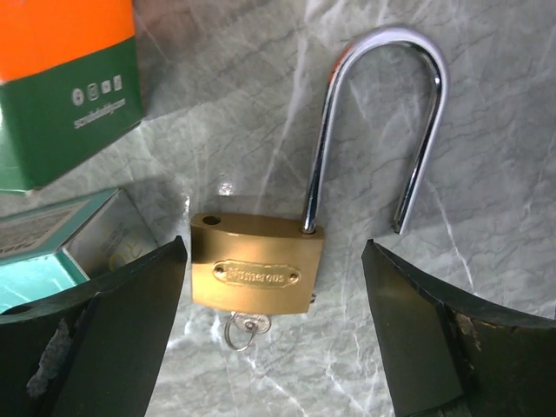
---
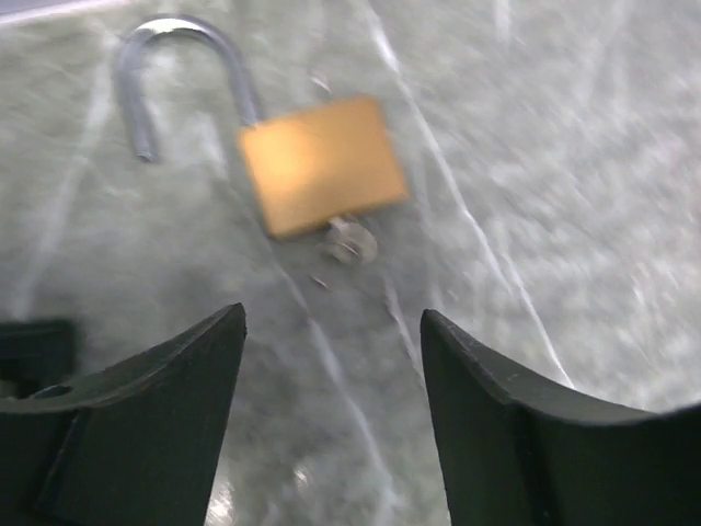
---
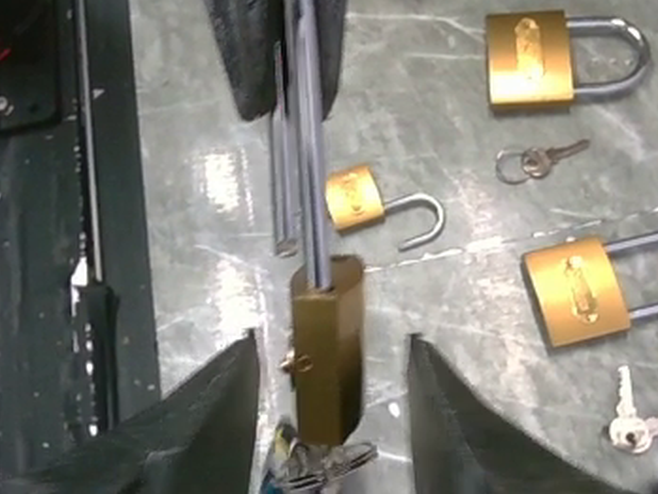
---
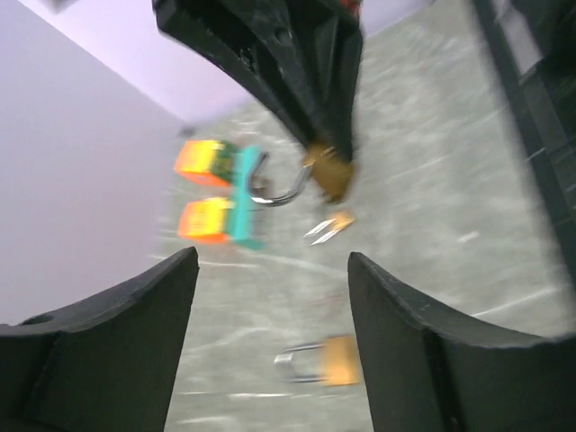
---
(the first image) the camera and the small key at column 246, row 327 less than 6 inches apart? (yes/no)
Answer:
no
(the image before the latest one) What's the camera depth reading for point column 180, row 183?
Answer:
19.2 inches
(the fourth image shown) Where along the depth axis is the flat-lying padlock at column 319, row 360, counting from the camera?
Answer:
18.3 inches
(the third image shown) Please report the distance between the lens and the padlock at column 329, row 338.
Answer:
4.7 inches
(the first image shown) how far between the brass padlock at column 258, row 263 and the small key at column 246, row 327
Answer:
2.2 inches
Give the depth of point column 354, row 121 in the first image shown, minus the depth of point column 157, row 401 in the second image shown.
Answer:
1.9 inches
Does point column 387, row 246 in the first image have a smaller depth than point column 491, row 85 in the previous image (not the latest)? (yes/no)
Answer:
yes
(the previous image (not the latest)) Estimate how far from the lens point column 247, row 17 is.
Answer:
4.6 inches
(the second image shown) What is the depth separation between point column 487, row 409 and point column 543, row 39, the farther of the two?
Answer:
6.2 inches
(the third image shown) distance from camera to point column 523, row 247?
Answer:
17.1 inches
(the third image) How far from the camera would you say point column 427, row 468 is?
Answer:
4.2 inches
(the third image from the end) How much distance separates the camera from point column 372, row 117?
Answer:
7.8 inches
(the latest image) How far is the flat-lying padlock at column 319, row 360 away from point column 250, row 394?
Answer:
4.9 inches
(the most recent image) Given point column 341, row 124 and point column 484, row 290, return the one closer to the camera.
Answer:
point column 341, row 124
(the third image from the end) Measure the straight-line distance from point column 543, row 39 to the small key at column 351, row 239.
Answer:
6.1 inches
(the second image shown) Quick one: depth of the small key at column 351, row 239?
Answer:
8.3 inches
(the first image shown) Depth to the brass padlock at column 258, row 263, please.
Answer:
5.8 inches
